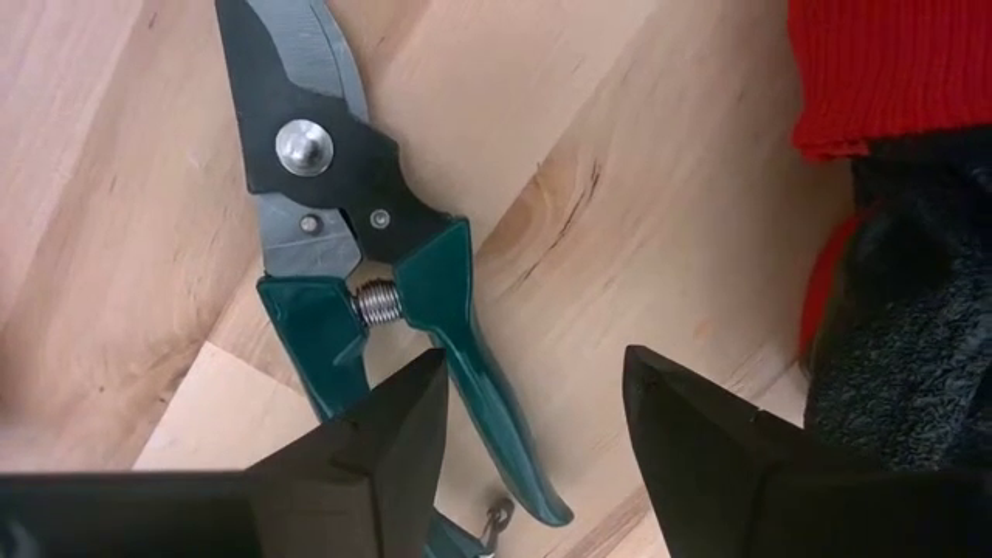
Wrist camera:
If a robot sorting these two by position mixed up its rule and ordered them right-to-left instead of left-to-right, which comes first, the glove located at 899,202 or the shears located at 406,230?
The glove.
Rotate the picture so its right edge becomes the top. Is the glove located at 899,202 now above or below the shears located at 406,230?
Above.
